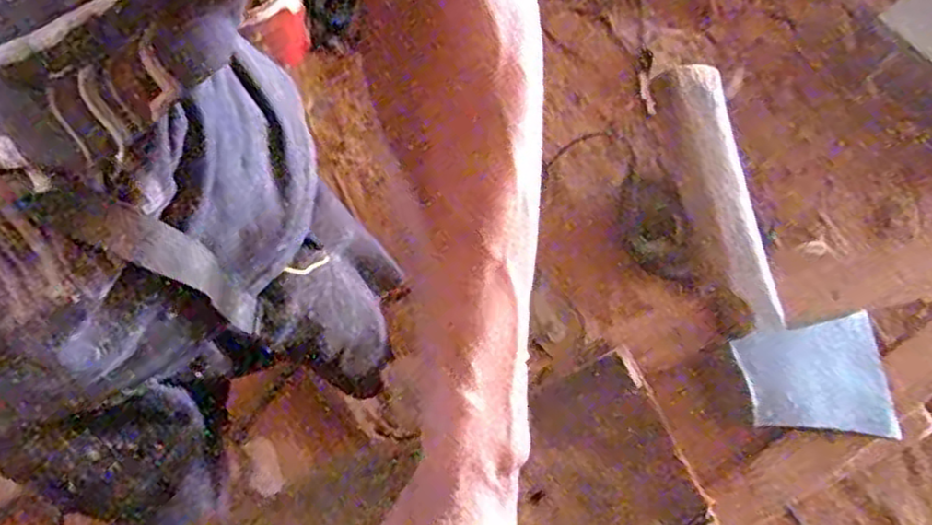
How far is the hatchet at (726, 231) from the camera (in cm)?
47.2
